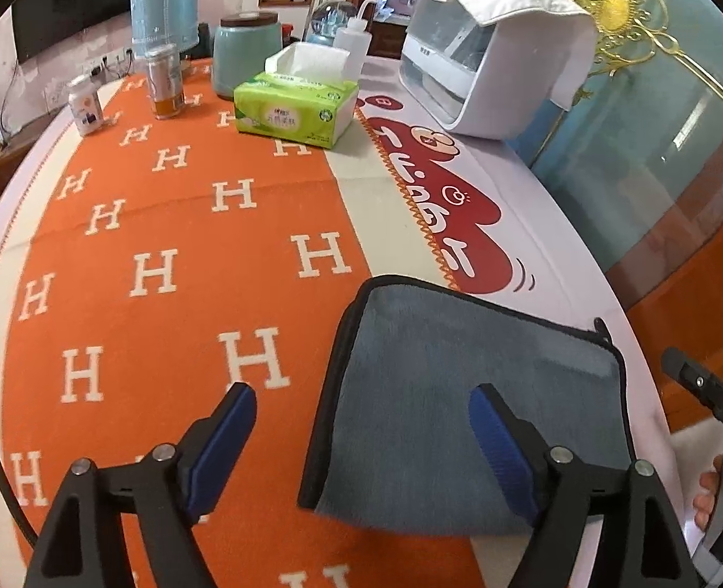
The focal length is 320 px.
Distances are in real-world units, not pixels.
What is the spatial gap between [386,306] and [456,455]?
119 millimetres

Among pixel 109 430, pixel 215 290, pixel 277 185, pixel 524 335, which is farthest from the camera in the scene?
pixel 277 185

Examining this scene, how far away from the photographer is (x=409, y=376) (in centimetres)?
21.3

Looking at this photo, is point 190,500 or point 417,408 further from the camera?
point 417,408

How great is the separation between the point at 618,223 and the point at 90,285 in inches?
26.27

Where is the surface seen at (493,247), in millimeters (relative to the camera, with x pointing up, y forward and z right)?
(50, 321, 140)

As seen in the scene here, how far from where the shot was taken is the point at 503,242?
0.330m

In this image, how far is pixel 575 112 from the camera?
1.454ft

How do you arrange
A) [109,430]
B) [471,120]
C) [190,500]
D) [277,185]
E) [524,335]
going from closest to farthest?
1. [190,500]
2. [109,430]
3. [524,335]
4. [277,185]
5. [471,120]

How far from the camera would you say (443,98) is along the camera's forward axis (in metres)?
0.421

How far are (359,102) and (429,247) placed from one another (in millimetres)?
309

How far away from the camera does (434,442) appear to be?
0.615 feet

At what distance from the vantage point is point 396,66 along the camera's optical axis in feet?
1.982

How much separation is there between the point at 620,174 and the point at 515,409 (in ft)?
1.424

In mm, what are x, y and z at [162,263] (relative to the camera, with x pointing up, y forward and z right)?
(27, 238, -171)

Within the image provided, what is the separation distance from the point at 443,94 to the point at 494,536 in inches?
21.38

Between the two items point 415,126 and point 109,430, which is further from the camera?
point 415,126

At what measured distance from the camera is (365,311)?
0.766ft

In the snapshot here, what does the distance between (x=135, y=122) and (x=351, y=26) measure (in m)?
0.377

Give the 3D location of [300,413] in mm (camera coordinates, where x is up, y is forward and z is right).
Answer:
(-79, 200, -40)

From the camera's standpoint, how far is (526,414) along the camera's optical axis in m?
0.213

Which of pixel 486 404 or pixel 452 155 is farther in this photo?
pixel 452 155

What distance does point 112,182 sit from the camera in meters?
0.279
